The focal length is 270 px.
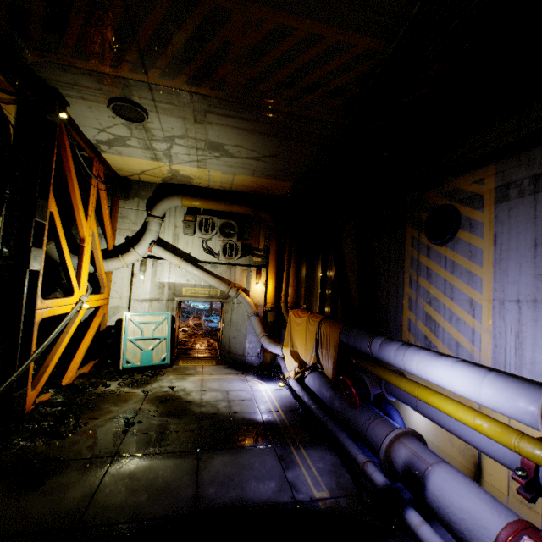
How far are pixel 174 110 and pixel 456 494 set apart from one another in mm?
8519

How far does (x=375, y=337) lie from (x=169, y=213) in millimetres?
9124

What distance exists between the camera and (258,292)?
11.3 meters

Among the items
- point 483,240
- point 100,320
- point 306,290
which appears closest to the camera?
point 483,240

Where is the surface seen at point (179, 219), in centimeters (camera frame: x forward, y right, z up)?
(1113, -377, 210)

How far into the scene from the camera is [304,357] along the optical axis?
8.73m

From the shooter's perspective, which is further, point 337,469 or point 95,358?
point 95,358

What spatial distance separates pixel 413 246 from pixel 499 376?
360cm

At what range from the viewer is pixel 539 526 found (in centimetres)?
362

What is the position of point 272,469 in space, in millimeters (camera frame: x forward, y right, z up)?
(4891, 23, -3584)

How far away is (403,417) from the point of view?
20.3 feet

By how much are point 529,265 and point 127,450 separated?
7.50 meters

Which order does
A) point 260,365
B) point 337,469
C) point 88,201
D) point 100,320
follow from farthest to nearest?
point 260,365 > point 100,320 > point 88,201 > point 337,469

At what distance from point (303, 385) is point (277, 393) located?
0.97 meters

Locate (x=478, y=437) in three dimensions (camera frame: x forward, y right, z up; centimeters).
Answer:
(379, 290, -233)

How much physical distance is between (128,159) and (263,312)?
7.56 metres

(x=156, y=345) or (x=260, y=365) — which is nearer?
(x=156, y=345)

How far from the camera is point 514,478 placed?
3.15m

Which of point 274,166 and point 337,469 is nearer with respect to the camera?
point 337,469

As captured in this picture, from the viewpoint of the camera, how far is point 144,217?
35.6ft

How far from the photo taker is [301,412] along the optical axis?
7.04m

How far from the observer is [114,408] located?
22.2ft

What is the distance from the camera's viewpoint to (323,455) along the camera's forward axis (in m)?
5.41
